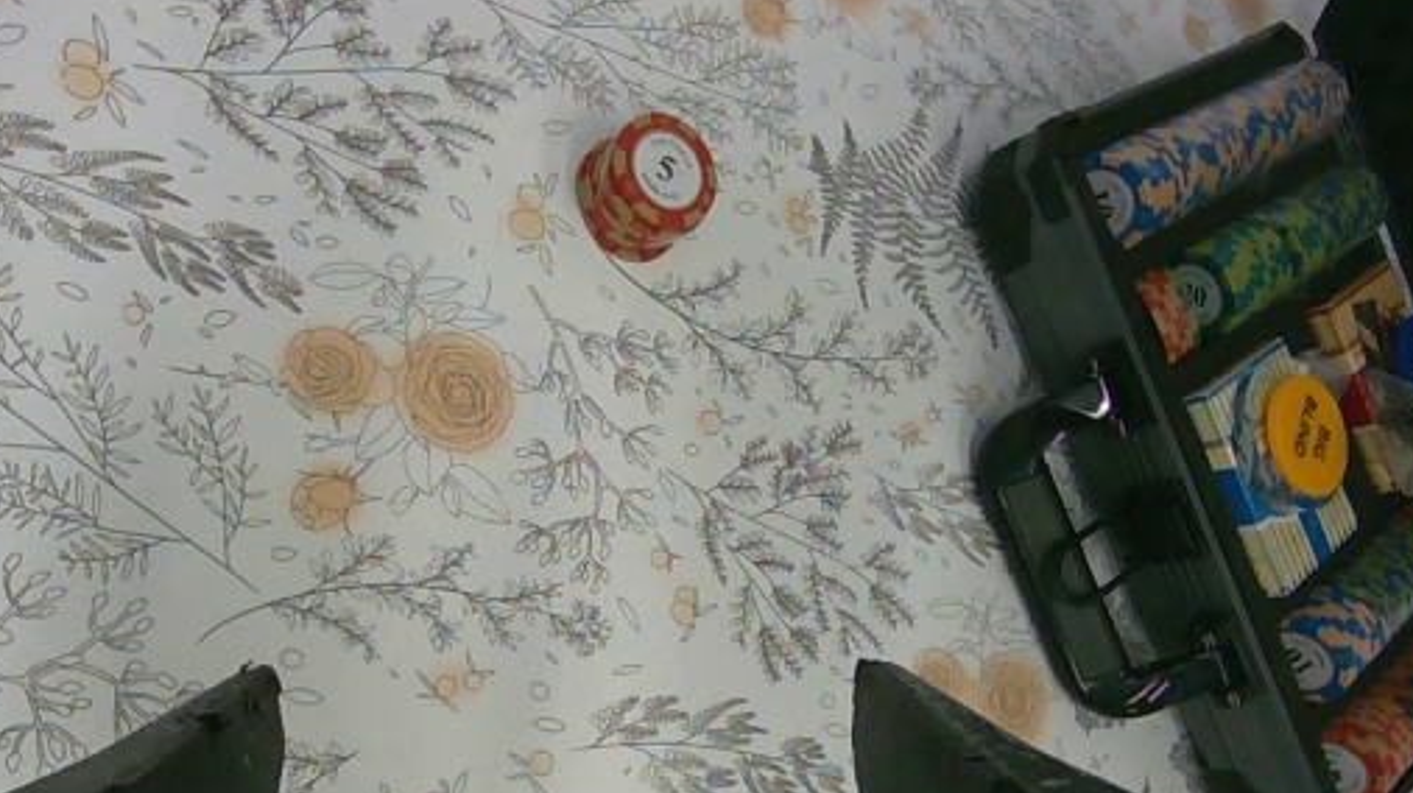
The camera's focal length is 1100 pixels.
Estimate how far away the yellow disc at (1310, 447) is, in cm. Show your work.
True size: about 4.9 cm
Edge pixels: (1287, 378), (1326, 495)
Size in the image = sqrt((1326 - 1287)^2 + (495 - 378)^2) = 123 px
Distance from the camera = focal length * true size / size in the image = 1100 * 4.9 / 123 = 43.8 cm
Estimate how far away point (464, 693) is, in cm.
33.8
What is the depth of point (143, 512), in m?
0.301
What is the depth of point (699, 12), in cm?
41.1
